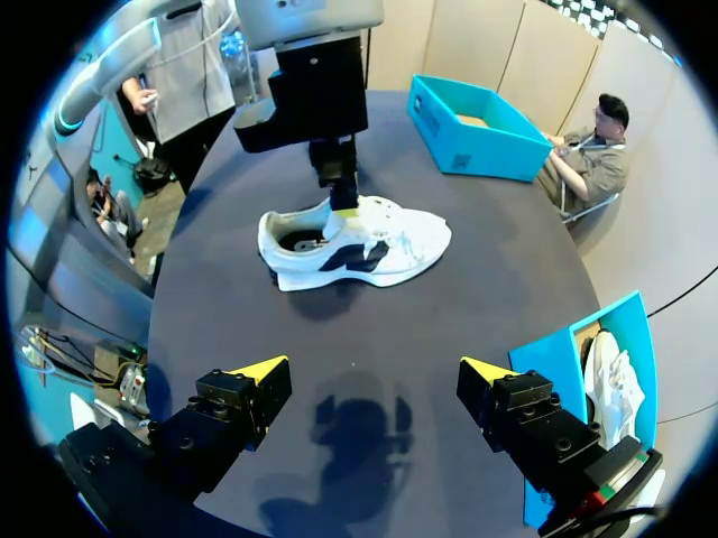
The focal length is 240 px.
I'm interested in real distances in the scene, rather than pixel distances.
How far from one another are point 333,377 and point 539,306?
38.0 centimetres

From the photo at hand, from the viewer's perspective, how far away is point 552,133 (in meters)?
1.710

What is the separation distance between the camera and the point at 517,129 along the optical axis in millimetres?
513

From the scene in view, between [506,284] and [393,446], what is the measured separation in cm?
32.8

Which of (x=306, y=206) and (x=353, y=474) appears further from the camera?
(x=306, y=206)

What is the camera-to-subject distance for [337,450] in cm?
25.3

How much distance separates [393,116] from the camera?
2.052 feet

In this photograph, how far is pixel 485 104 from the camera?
2.031ft

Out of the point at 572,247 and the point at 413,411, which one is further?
the point at 572,247

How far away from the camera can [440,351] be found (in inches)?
12.77

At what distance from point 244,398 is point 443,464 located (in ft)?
1.065

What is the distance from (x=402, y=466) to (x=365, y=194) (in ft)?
1.559

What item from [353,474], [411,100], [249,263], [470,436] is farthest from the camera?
[411,100]

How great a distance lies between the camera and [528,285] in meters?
0.384

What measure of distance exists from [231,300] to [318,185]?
0.932 ft

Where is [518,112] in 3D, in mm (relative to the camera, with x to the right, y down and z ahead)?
(432, -489, 482)

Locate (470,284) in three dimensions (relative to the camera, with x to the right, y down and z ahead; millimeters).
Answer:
(162, 14, 377)

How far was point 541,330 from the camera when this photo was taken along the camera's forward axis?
0.345 meters

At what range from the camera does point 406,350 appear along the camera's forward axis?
1.060 feet

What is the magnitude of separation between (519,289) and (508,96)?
2463 millimetres

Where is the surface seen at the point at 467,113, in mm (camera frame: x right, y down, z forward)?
(337, -590, 664)

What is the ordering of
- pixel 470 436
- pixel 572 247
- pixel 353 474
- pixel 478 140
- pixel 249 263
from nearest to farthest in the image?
pixel 353 474, pixel 470 436, pixel 249 263, pixel 478 140, pixel 572 247

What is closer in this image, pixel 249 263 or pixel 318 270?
pixel 318 270
